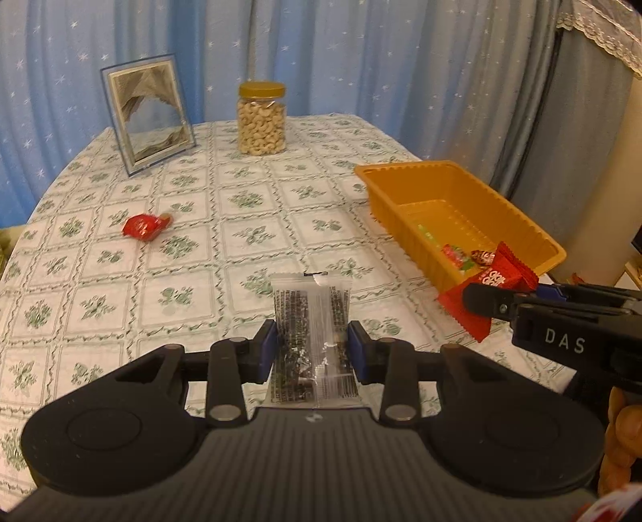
Input: How far apart, point to point, are the surface at (323, 213) and the surface at (254, 160)? (Unit: cm) Tell me briefly.
Output: It comes to 20.6 centimeters.
Input: How far apart, point to point, are the surface at (558, 247) and the surface at (173, 314)? (Unit: cm) Tell me briefly.
Output: It comes to 48.2 centimeters.
Input: How far apart, point to point, are the surface at (457, 114) and the surface at (116, 342)? (Unit: cm) Tell me briefly.
Output: It comes to 131.4 centimeters.
